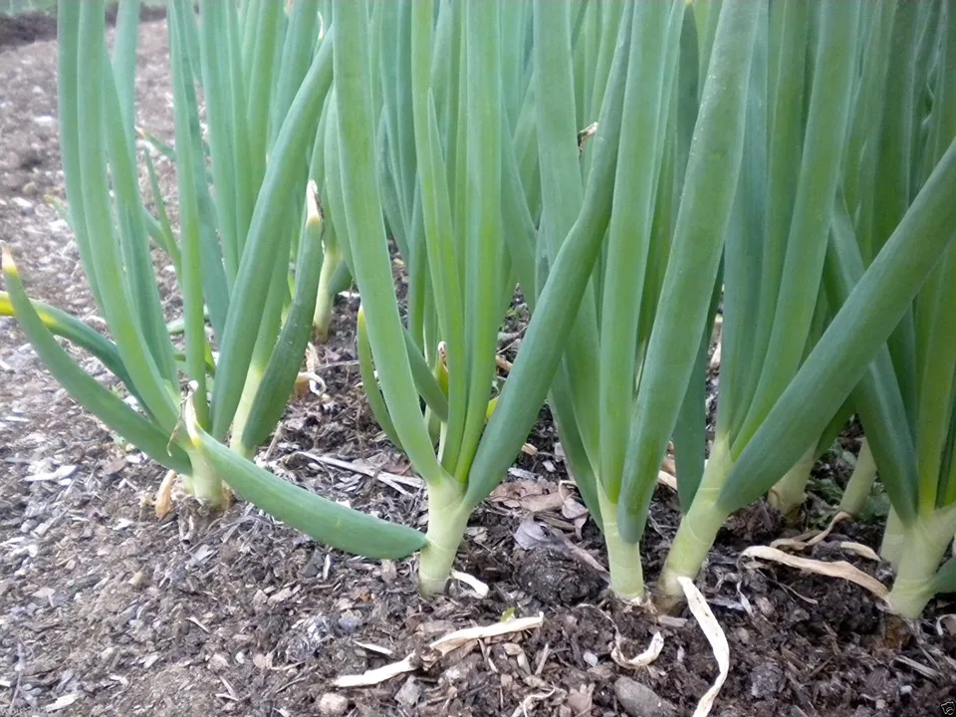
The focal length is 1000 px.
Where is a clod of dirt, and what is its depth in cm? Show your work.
Pixel: (558, 579)
Edge pixels: (518, 569), (601, 588)
Size in the image = √((601 - 518)² + (588 - 569)²) = 85 px
Physical size ≈ 3.3 cm
Depth = focal length × physical size / size in the image = 1000 × 3.3 / 85 = 38.8 cm
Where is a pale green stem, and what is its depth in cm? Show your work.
Pixel: (697, 525)
Edge pixels: (669, 597), (725, 441)
Size in the image = √((725 - 669)² + (597 - 441)²) = 166 px
Physical size ≈ 6.0 cm
Depth = focal length × physical size / size in the image = 1000 × 6.0 / 166 = 36.1 cm
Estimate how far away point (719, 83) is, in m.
0.261
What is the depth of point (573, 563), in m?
0.395
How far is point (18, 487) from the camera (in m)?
0.485
